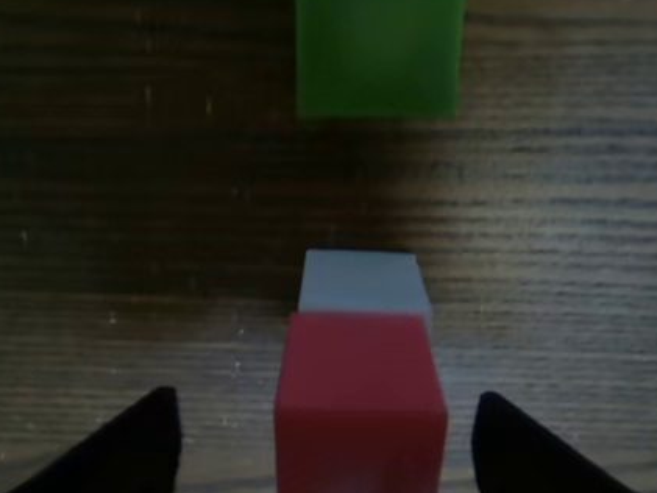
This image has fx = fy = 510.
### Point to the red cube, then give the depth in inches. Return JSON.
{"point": [356, 412], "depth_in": 2.9}

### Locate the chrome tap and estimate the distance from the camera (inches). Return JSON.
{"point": null, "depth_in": null}

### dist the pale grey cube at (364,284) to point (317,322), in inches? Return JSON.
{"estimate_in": 0.7}

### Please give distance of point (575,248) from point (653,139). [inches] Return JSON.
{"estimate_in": 1.1}

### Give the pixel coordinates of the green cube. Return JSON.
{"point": [381, 31]}

